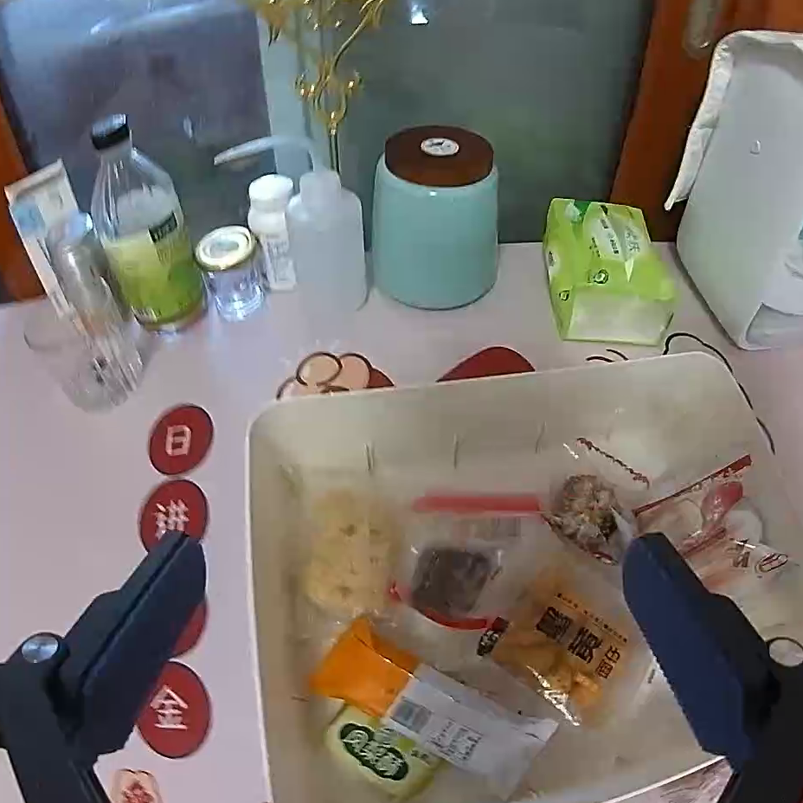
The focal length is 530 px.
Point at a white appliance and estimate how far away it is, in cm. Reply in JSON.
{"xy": [802, 228], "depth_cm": 31.8}
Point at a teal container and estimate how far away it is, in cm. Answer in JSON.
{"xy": [437, 173], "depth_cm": 37.9}
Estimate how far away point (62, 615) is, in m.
0.30
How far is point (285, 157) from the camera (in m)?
0.45
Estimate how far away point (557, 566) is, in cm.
29.2
